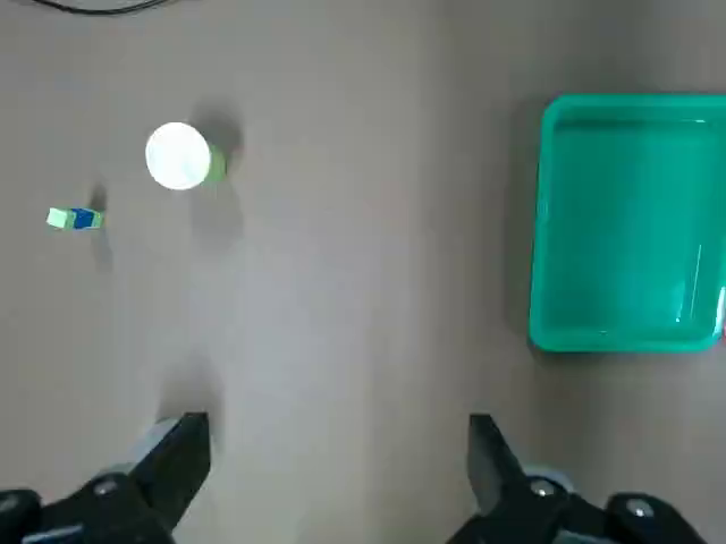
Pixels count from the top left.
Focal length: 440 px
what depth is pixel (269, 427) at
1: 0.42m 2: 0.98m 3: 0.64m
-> 3
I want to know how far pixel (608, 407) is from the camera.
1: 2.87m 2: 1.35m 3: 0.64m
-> 3
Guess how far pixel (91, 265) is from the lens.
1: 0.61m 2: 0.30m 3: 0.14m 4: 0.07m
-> 1
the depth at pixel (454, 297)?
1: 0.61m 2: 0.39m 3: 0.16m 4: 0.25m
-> 1
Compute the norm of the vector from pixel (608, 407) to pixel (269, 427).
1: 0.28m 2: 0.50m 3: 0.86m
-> 2
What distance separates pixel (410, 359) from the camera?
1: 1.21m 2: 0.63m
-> 2
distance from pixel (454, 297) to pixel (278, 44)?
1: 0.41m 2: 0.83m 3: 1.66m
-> 1
